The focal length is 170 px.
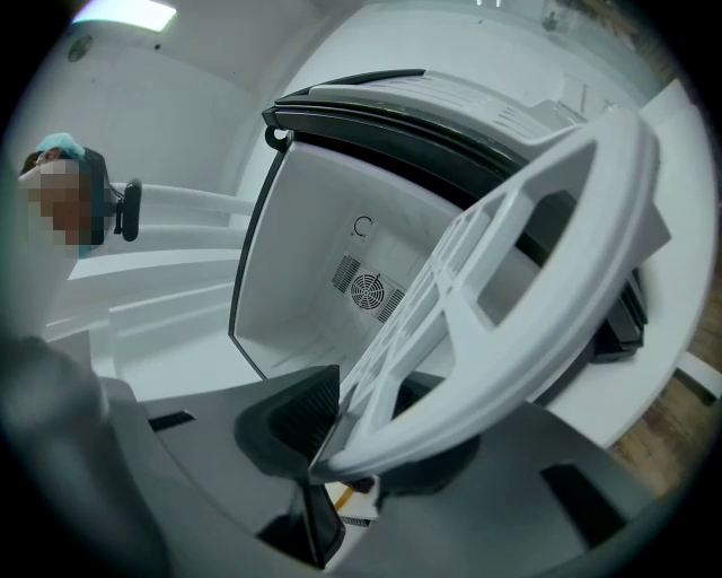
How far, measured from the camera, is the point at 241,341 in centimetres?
30.6

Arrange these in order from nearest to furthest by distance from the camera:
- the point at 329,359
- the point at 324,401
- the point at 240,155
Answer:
1. the point at 324,401
2. the point at 329,359
3. the point at 240,155

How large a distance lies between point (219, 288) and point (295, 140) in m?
1.108

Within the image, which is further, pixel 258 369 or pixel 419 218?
pixel 258 369

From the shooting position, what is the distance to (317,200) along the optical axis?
28.4 cm

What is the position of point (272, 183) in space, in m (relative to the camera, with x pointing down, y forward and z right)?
(-0.145, 0.204, -0.127)

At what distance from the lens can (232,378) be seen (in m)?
0.582

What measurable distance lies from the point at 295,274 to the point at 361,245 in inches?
6.42

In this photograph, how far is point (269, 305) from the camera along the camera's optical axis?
34.1 cm

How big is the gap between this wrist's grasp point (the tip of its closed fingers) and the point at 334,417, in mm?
35

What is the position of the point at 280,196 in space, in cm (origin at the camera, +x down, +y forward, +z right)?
(-13.2, 22.3, -12.1)

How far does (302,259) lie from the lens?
352 millimetres

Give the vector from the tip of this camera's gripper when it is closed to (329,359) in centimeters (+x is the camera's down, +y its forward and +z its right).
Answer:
(12.5, 28.2, -7.1)

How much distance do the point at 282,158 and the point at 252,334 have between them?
1.115 ft

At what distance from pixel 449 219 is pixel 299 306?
410mm

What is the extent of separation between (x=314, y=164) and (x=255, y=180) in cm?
120.0

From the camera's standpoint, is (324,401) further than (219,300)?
No

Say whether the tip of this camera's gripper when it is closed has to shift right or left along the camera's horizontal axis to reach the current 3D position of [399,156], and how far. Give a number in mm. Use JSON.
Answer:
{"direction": "right", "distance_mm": 37}

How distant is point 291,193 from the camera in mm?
234

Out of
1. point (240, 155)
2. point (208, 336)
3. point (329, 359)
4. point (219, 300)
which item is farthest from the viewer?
point (240, 155)

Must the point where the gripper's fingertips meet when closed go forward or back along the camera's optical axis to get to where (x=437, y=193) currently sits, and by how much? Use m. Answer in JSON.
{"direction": "forward", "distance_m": 0.027}

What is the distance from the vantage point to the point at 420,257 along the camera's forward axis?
33.9cm

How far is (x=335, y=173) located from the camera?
22.0 cm

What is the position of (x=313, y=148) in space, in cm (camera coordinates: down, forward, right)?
(-16.9, 17.2, -6.0)

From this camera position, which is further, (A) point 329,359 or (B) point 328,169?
(A) point 329,359

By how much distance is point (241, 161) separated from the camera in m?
1.027

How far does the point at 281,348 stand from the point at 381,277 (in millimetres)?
275
